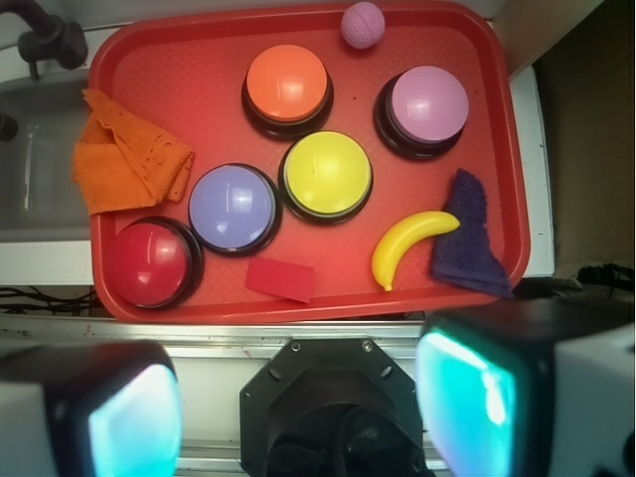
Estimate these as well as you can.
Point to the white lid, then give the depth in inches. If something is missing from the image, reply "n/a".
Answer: n/a
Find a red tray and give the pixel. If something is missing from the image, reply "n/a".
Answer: (198,84)
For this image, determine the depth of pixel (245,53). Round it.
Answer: 13 inches
